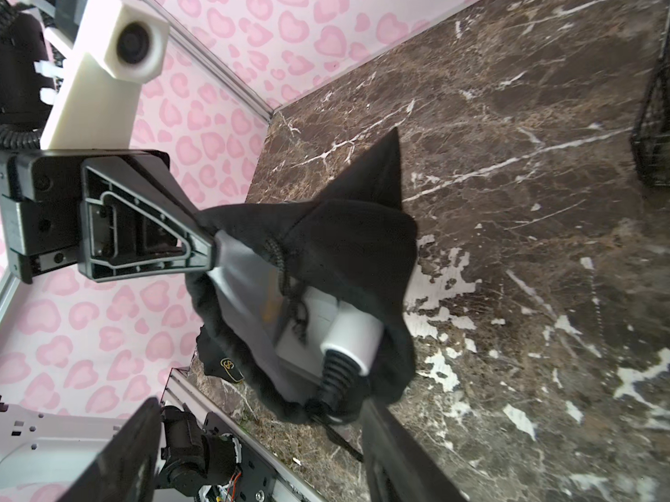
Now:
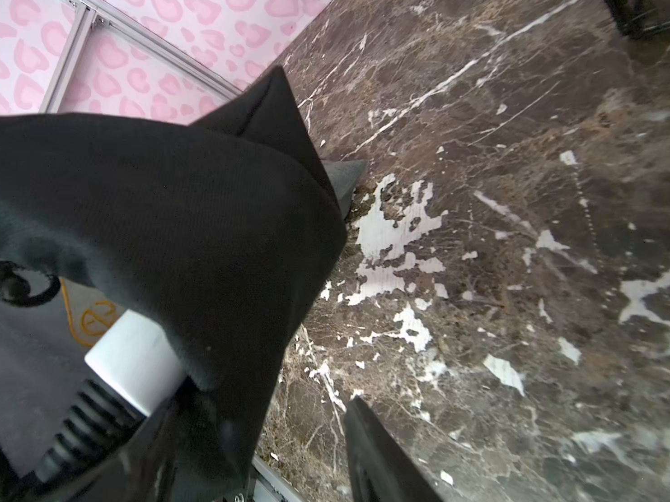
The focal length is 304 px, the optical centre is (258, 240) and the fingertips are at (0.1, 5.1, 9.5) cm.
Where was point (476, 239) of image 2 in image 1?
[504, 309]
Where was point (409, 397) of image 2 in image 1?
[435, 428]
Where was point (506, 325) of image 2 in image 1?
[524, 384]
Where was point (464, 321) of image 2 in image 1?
[489, 373]
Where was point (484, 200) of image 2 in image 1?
[515, 279]
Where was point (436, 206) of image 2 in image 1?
[471, 273]
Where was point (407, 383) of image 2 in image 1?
[434, 416]
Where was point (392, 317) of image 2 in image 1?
[423, 358]
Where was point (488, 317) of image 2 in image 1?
[510, 374]
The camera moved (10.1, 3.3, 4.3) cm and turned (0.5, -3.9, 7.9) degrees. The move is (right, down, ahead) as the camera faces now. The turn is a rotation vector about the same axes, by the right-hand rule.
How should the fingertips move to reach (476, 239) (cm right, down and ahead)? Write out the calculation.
Match in image 1: (504, 309)
Lens distortion: small
Corrected for the turn = (504, 309) rotated by (-0.5, 3.9, -7.9) degrees = (549, 278)
Parallax in x = 549 - 476 = 73 px
Pixels from centre = 549 - 258 = 291 px
Depth = (focal length * move right - pixels from centre * move ahead) / parallax = (304 * 10.1 - 291 * 4.3) / 73 = (3070.4 - 1251.3) / 73 = 1819.1 / 73 = 24.9 cm
Right of the camera = (x - centre x) * depth / focal length = (476 - 258) * 24.9 / 304 = 17.9 cm
Down from the camera = (y - centre y) * depth / focal length = (239 - 240) * 24.9 / 304 = -0.1 cm
From the fingertips = (right, down, depth) - fingertips = (17.9, -0.1, 24.9) - (0.1, 5.1, 9.5) = (17.8, -5.2, 15.4) cm
Is that point where the fingertips would close? no
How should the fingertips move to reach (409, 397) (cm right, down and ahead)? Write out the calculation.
Match in image 1: (435, 428)
Lens distortion: small
Corrected for the turn = (435, 428) rotated by (-0.5, 3.9, -7.9) degrees = (491, 412)
Parallax in x = 491 - 409 = 82 px
Pixels from centre = 491 - 258 = 233 px
Depth = (focal length * move right - pixels from centre * move ahead) / parallax = (304 * 10.1 - 233 * 4.3) / 82 = (3070.4 - 1001.9) / 82 = 2068.5 / 82 = 25.2 cm
Right of the camera ~ 12.6 cm
Down from the camera ~ 12.2 cm
From the fingertips = (right, down, depth) - fingertips = (12.6, 12.2, 25.2) - (0.1, 5.1, 9.5) = (12.5, 7.1, 15.7) cm
Is that point where the fingertips would close? no
